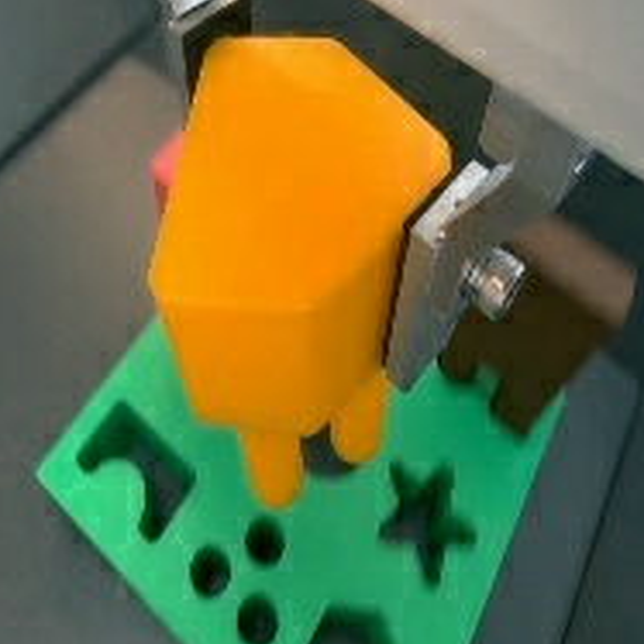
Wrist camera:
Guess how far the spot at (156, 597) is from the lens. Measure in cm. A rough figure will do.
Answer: about 27 cm
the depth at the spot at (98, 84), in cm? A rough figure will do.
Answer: about 48 cm
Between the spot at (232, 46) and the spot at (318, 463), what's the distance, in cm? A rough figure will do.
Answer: about 25 cm
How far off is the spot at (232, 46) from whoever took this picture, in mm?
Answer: about 134 mm
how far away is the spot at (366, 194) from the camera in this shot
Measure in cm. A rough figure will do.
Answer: about 12 cm
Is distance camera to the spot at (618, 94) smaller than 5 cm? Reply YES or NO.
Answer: NO
